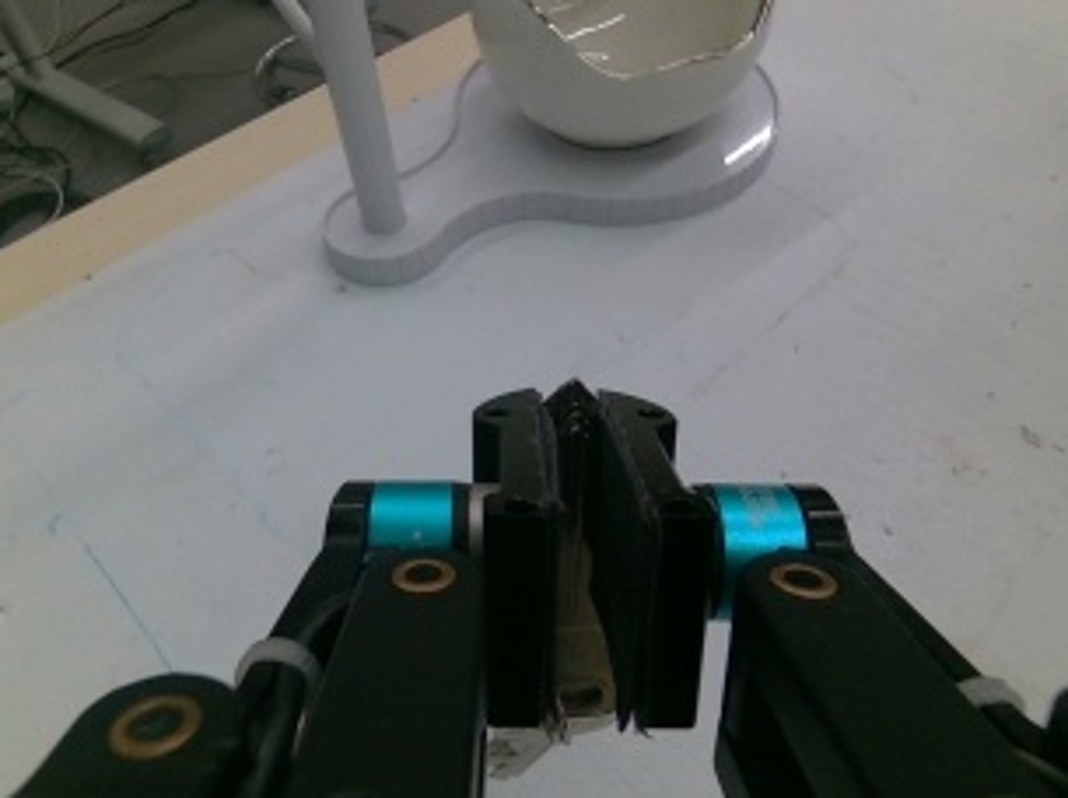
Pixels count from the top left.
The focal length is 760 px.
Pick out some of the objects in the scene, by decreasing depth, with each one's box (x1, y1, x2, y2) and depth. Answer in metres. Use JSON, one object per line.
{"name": "white stand", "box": [322, 66, 777, 287], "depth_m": 0.366}
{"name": "white ceramic bowl", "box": [473, 0, 770, 147], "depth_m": 0.311}

